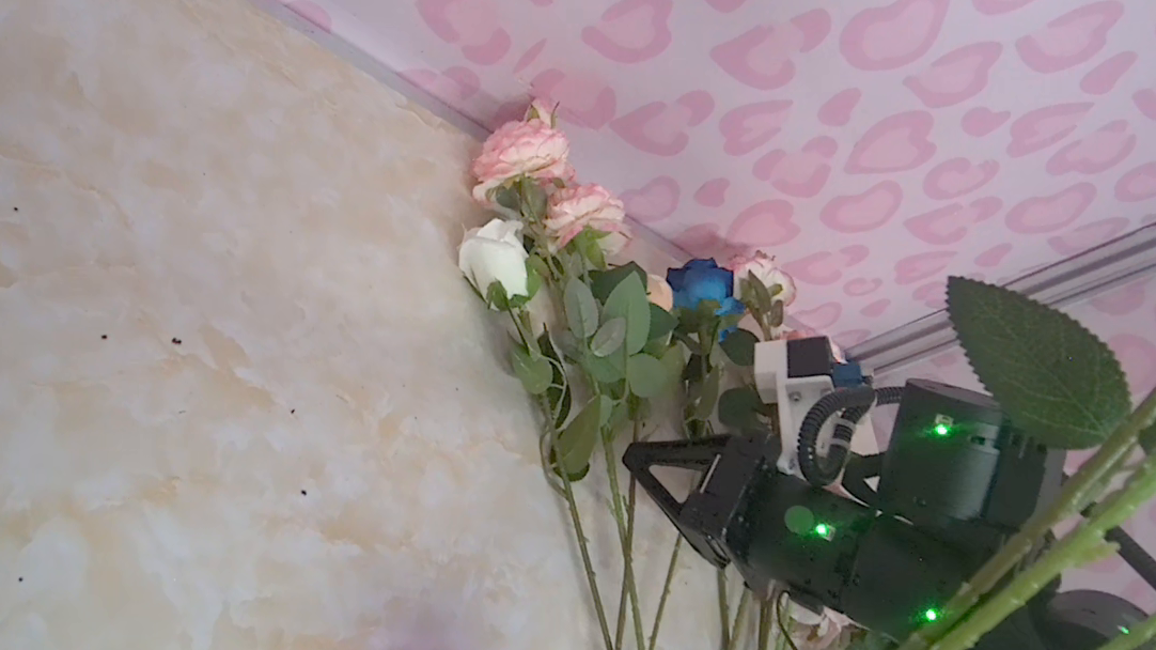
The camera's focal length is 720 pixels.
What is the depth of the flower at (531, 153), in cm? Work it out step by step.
True size: about 7.1 cm
Edges: (471, 167), (567, 146)
Apparent size = sqrt((567 - 471)^2 + (167 - 146)^2) = 98 px
Distance from the camera = focal length * true size / apparent size = 720 * 7.1 / 98 = 52.2 cm
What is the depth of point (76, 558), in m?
0.290
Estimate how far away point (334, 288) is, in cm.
42.0
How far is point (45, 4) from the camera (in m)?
0.370
